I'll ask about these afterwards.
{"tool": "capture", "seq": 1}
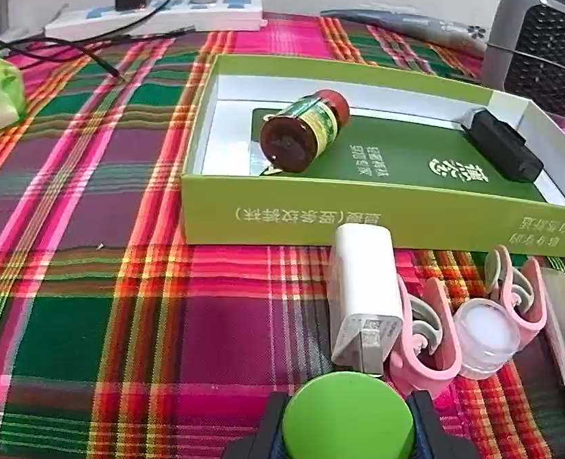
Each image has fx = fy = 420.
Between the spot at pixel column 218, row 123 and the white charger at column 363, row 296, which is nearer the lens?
the white charger at column 363, row 296
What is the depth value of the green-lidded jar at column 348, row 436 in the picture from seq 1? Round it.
9 centimetres
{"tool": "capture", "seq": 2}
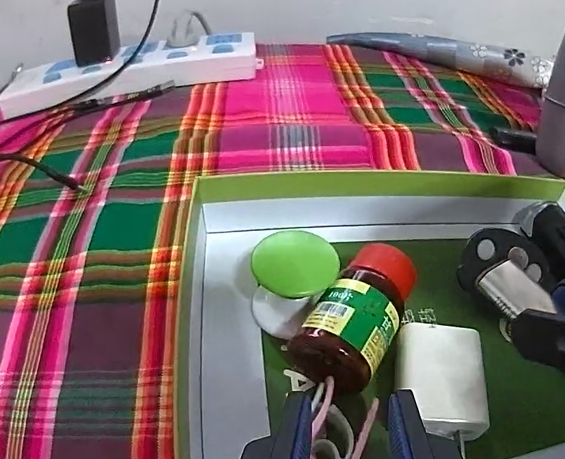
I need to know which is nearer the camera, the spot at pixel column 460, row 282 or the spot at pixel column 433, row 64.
the spot at pixel column 460, row 282
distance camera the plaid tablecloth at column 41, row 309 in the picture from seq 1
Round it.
15 centimetres
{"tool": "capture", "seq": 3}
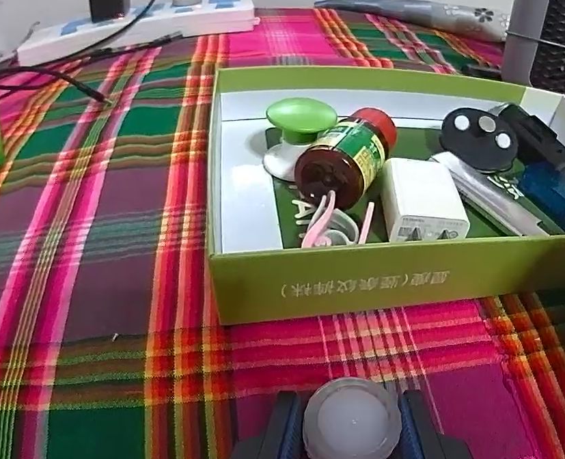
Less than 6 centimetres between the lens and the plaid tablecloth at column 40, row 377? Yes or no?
no
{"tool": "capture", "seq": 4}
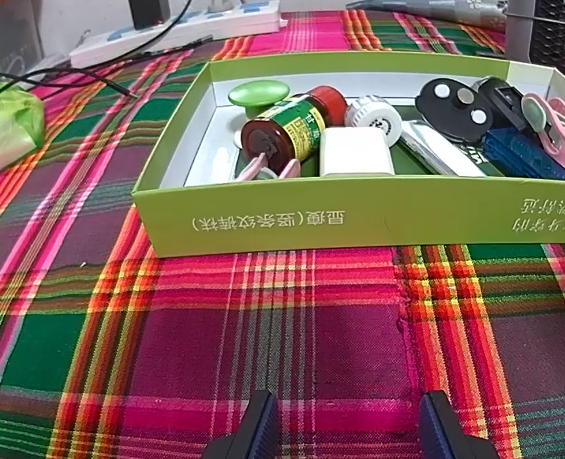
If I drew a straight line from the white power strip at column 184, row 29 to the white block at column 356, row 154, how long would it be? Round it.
34 centimetres
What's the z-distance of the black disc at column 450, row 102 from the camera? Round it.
22 centimetres
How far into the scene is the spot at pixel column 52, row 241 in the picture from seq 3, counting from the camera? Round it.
18 centimetres
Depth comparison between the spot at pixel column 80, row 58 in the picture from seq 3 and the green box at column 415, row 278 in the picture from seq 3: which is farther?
the spot at pixel column 80, row 58 in the picture from seq 3
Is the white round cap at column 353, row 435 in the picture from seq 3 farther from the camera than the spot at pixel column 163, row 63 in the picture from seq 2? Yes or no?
no
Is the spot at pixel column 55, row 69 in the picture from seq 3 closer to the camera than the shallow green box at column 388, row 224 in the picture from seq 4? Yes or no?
no
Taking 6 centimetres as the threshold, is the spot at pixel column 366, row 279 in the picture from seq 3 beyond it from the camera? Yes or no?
yes
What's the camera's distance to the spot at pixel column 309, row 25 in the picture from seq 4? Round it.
45 centimetres
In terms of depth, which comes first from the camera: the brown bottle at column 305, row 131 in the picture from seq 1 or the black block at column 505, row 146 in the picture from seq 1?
the brown bottle
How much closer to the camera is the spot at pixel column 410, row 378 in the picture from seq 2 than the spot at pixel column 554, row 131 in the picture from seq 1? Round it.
12 centimetres
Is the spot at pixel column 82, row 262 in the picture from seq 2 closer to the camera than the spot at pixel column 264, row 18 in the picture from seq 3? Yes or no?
yes
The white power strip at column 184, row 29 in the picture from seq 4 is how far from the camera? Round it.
43 centimetres
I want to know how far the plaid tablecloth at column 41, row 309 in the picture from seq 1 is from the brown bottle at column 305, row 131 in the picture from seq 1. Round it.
14 centimetres
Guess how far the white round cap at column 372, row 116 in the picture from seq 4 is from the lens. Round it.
21 centimetres
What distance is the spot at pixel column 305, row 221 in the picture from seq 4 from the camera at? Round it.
16 centimetres
